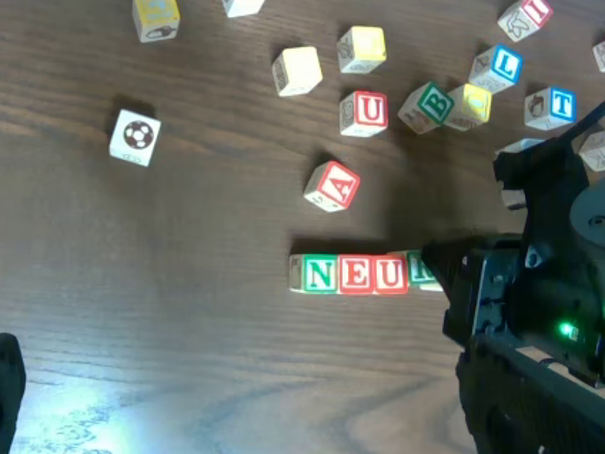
Tell me how wide the yellow-faced cube at pixel <296, 67> is. Measure in millimetres.
=> 38
From the camera, how far is the yellow-faced cube at pixel <296, 67> in millimetres?
=> 377
If I'm looking through this camera, how far away is the red-faced cube at pixel <363, 109> in millimetres?
=> 388
Jaw opening for the red-faced cube at pixel <363, 109> in millimetres?
=> 39
